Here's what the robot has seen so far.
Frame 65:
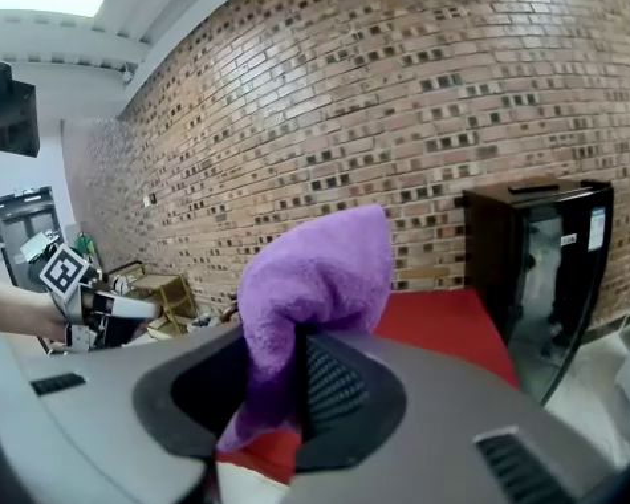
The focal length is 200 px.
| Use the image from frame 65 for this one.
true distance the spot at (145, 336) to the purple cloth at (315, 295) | 254.1 cm |
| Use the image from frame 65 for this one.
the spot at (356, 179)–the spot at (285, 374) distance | 86.3 cm |
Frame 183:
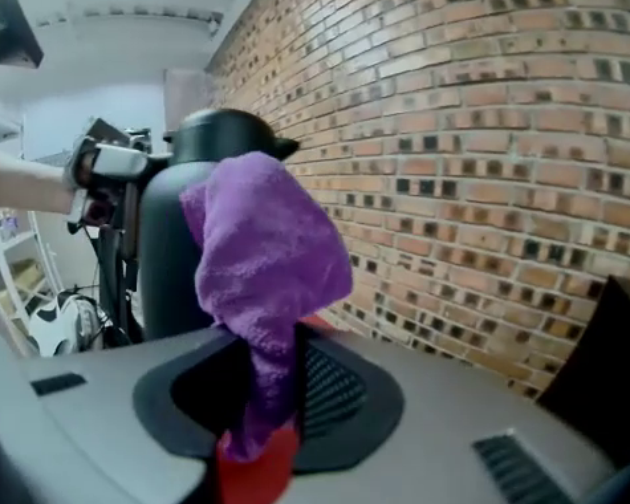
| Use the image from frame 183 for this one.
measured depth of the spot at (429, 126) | 47.1 cm |
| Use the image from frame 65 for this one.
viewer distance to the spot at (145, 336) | 164.2 cm |
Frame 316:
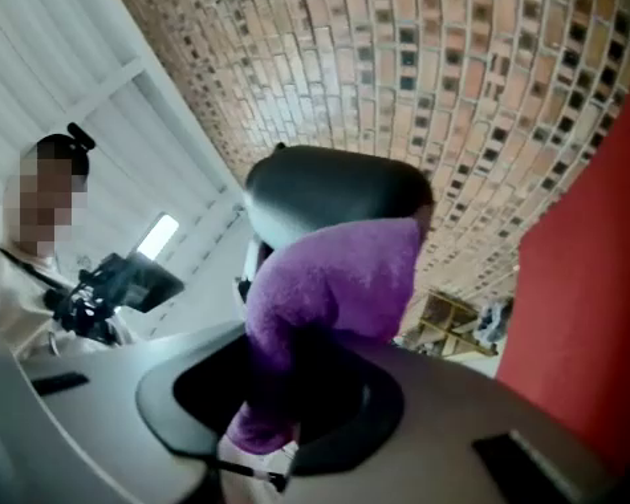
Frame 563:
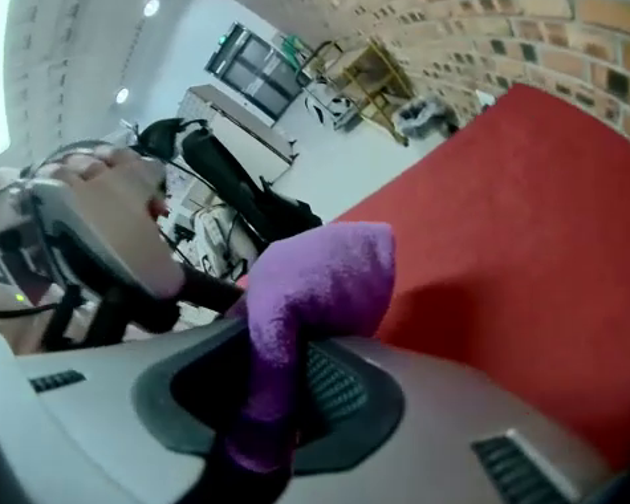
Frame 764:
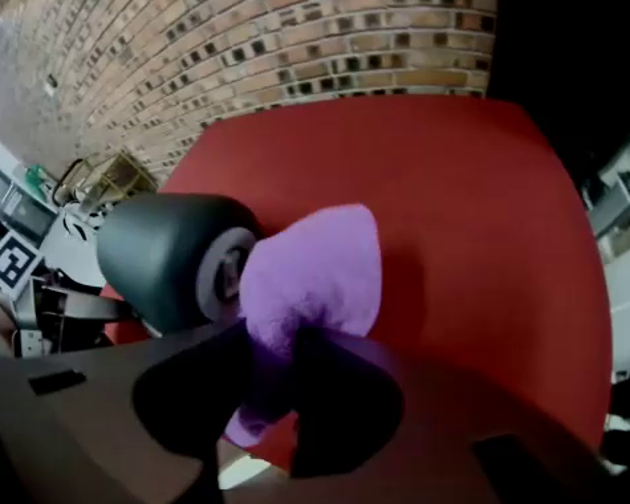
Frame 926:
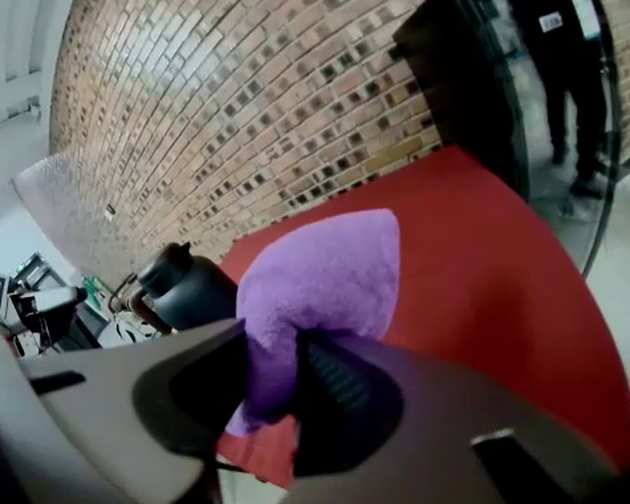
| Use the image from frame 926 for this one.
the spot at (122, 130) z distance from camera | 64.4 cm |
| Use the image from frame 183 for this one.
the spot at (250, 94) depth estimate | 97.3 cm |
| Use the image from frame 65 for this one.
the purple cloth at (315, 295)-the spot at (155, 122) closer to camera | the purple cloth at (315, 295) |
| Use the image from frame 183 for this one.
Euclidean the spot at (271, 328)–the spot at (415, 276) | 66.2 cm |
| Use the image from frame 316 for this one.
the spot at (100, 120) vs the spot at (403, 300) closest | the spot at (403, 300) |
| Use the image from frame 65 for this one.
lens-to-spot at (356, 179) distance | 84.7 cm |
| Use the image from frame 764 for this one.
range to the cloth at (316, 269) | 10.0 cm |
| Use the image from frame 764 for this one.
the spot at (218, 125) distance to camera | 44.1 cm |
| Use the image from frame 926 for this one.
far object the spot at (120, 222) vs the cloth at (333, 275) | the spot at (120, 222) |
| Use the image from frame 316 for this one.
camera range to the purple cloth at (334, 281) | 9.6 cm |
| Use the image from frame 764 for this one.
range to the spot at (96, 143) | 83.6 cm |
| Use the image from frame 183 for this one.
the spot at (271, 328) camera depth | 9.3 cm |
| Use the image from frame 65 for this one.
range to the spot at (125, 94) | 100.8 cm |
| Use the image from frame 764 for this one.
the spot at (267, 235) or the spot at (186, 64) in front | the spot at (267, 235) |
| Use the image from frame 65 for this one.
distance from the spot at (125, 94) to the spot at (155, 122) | 76.2 cm |
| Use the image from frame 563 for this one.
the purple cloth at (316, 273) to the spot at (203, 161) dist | 54.3 cm |
